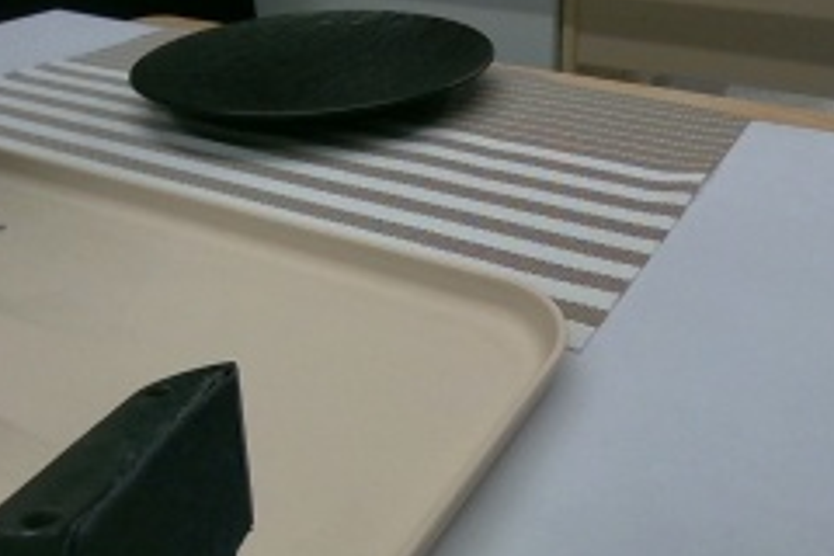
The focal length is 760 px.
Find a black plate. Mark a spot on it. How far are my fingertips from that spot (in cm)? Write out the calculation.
Where the fingertips would meet: at (551, 390), depth ~ 11.2 cm
Black plate: at (321, 64), depth ~ 47.2 cm
Ahead = object depth - fingertip depth = 47.2 - 11.2 = 36.0 cm
Right of the fingertips ~ -11.5 cm
Down from the fingertips ~ -18.3 cm
Distance = sqrt(ahead**2 + right**2 + down**2) = sqrt(36.0**2 + (-11.5)**2 + (-18.3)**2) = 42.0 cm
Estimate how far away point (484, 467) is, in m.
0.193
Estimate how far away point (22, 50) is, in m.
0.539
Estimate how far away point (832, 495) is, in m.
0.196
